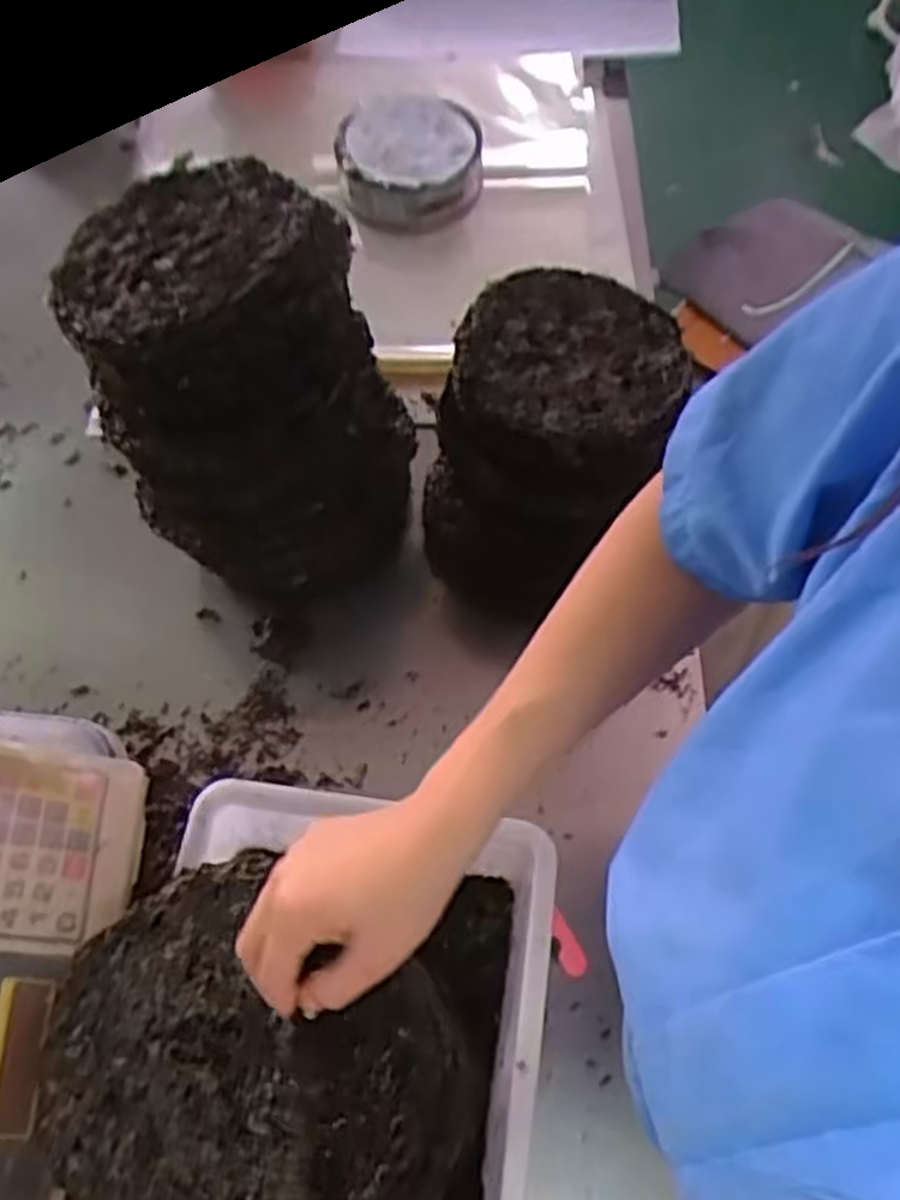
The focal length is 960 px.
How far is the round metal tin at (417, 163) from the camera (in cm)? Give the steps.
Opposite edges: (336, 163), (482, 164)
True span ≈ 17.2 cm
Span in the image = √((482 − 336)² + (164 − 163)²) = 146 px
Distance = focal length × true span / span in the image = 960 × 17.2 / 146 = 113.1 cm
